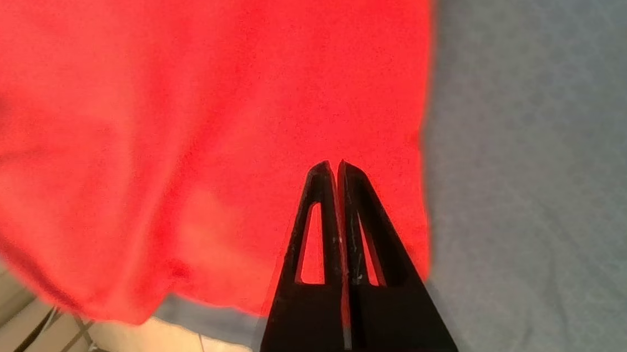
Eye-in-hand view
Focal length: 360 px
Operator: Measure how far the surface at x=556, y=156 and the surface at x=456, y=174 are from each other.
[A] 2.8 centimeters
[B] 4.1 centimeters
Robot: B
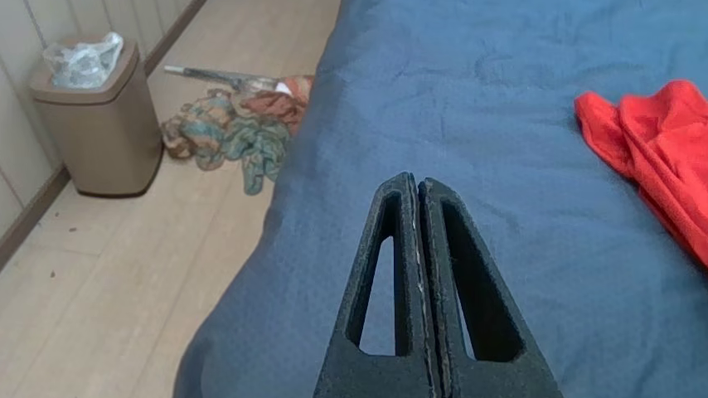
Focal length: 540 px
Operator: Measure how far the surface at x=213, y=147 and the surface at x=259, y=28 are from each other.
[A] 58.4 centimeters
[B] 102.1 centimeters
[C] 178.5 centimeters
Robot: A
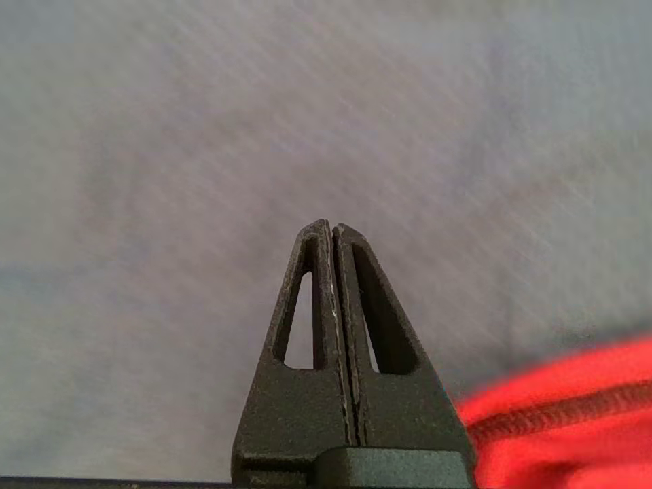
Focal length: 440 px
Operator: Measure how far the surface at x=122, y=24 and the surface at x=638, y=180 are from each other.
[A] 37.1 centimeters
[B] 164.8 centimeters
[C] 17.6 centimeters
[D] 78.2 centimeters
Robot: C
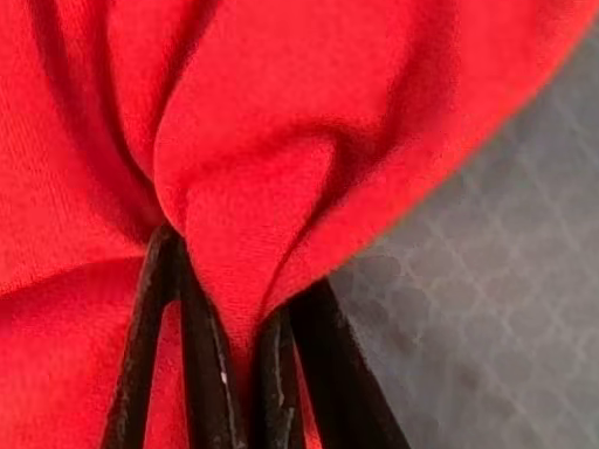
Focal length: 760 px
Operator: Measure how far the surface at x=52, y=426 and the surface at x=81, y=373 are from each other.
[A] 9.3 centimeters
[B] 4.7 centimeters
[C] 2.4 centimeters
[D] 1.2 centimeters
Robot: D
